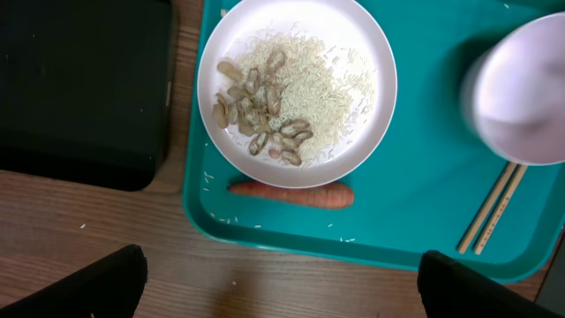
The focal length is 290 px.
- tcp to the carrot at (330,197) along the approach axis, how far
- 17.2 cm
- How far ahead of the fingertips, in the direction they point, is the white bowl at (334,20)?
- 22.7 cm
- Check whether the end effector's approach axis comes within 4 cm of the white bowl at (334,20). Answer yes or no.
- no
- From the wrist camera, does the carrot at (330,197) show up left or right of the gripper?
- right
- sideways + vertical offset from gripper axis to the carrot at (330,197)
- right: 4.8 cm, down: 8.9 cm
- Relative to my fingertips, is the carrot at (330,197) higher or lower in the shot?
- higher
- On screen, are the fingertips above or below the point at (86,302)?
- above
